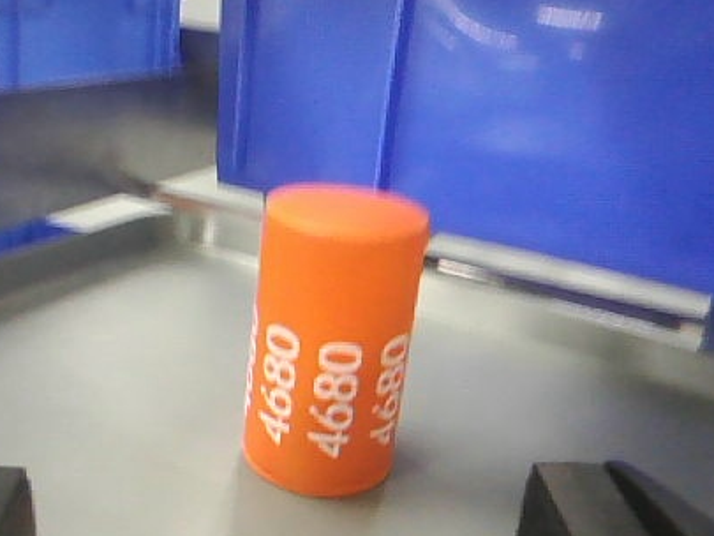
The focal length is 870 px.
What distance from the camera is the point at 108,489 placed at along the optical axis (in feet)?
0.804

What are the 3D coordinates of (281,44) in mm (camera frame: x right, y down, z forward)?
(-47, -137, 538)

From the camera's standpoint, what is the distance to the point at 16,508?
100mm

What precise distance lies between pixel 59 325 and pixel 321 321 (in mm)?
152

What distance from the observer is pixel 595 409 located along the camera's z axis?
348mm

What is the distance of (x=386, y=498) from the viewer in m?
0.265

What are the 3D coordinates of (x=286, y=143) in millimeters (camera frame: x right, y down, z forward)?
(-45, -79, 557)

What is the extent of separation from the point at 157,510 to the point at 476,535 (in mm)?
92

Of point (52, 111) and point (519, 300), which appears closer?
point (519, 300)

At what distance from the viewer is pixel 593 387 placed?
0.366 meters

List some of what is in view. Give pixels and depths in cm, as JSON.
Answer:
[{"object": "capacitor", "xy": [334, 337], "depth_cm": 24.1}, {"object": "tray", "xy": [74, 409], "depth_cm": 28.5}]

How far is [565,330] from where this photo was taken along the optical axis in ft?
1.299

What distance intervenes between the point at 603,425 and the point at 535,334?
0.070 m

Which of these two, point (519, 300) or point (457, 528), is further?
point (519, 300)

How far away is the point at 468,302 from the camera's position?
0.409 m

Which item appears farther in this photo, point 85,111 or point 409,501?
point 85,111

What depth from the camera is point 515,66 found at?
1.613 feet

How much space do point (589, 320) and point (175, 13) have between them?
0.641 meters
